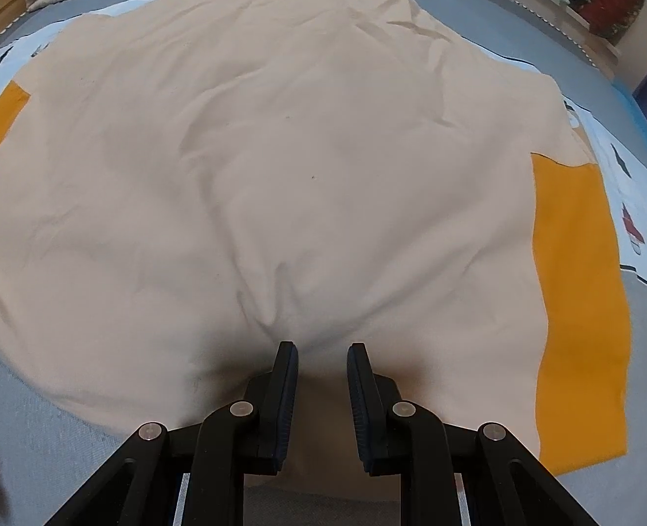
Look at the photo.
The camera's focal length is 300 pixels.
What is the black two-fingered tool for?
Gripping and picking up objects.
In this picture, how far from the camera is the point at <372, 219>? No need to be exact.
~140 mm
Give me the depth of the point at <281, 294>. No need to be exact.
~131 mm
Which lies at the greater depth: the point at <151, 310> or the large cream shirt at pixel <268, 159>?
The large cream shirt at pixel <268, 159>
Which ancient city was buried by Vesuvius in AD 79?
Pompeii was buried when Mount Vesuvius erupted in AD 79.
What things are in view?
A beige and mustard piece of fabric, a black two-fingered gripper, a blue-grey surface and some white printed cloth are in view.
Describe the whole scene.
A wrinkled beige cloth with mustard-yellow sections is spread over a blue-grey surface. A black gripper with two fingers reaches in from the bottom edge. White fabric with small printed figures shows from beneath the cloth.
